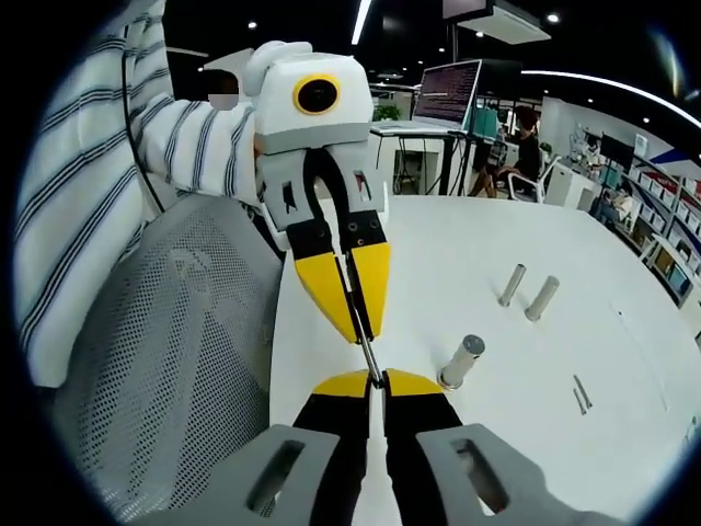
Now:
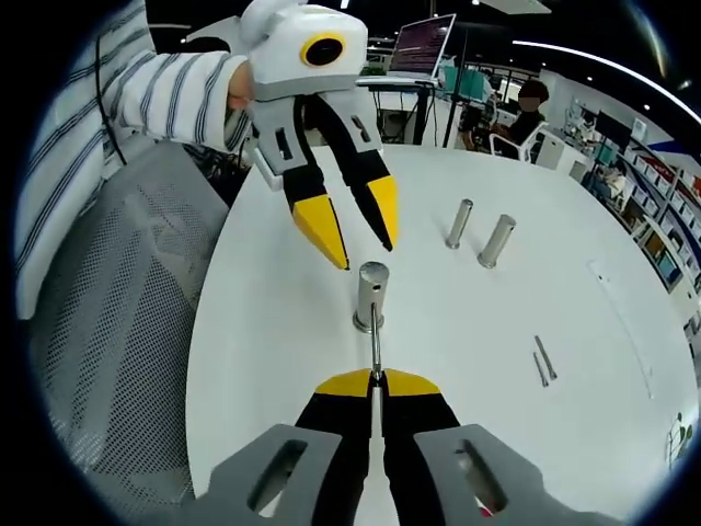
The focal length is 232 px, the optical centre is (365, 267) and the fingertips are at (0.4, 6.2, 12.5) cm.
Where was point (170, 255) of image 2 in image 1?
[225, 311]
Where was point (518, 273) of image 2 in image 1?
[557, 322]
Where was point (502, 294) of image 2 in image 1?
[547, 343]
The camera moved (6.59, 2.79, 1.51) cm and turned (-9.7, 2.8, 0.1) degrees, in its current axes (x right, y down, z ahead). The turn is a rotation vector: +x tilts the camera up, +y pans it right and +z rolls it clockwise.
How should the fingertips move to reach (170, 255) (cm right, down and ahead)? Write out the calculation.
In image 1: (225, 311)
Lens distortion: too large to triangulate
Depth by eye ≈ 20.5 cm
Right of the camera ≈ -23.4 cm
Down from the camera ≈ -1.4 cm
From the fingertips = (right, down, depth) - fingertips = (-23.4, -1.4, 20.5) - (0.4, 6.2, 12.5) = (-23.8, -7.6, 8.0) cm
Between the fingers? no
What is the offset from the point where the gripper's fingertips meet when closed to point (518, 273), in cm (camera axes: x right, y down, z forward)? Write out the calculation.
In image 1: (557, 322)
Lens distortion: too large to triangulate
Depth by eye ≈ 24.3 cm
Right of the camera ≈ 19.1 cm
Down from the camera ≈ 0.8 cm
From the fingertips = (right, down, depth) - fingertips = (19.1, 0.8, 24.3) - (0.4, 6.2, 12.5) = (18.7, -5.4, 11.8) cm
Between the fingers? no
